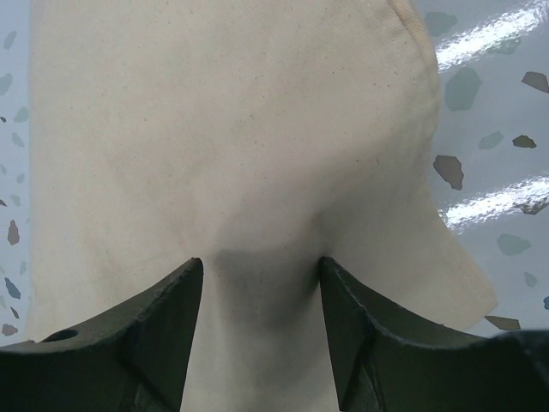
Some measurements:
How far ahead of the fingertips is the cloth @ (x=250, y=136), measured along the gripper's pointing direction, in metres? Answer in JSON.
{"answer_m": 0.036}
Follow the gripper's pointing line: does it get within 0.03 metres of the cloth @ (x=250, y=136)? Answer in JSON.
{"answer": false}
